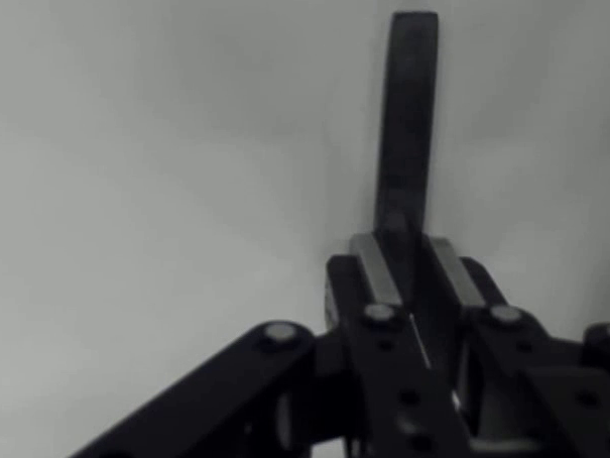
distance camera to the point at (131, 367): 0.181 m
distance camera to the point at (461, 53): 0.155 m
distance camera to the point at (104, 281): 0.172 m
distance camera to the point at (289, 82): 0.155 m
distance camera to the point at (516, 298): 0.179 m
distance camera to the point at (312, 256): 0.172 m
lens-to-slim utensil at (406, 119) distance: 0.160 m
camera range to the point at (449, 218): 0.170 m
